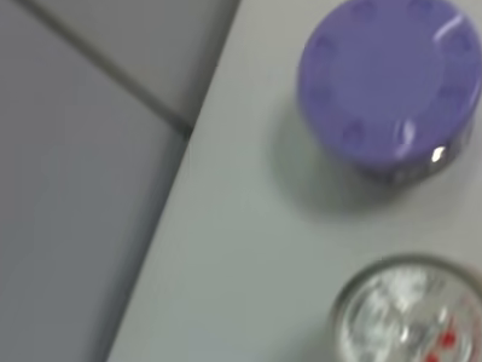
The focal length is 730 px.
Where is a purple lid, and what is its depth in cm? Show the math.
Position in the image: (389, 78)
Edge pixels: (313, 31), (470, 124)
Size in pixels = sqrt((470 - 313)^2 + (124 - 31)^2) = 182 px
Physical size: about 7.5 cm
Depth = focal length * physical size / size in pixels = 730 * 7.5 / 182 = 30.1 cm
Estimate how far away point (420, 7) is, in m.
0.29
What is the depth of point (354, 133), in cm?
29.3
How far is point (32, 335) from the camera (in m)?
0.35
